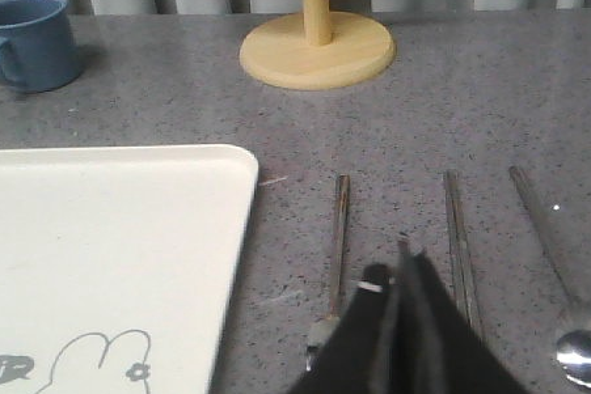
1. Would shoving the white plate at (106, 248) rightward bring it closer to the middle of the picture?
yes
2. Suppose the arm on whichever side of the frame is closer handles the spoon at (590, 342). Is that the right-side arm?
yes
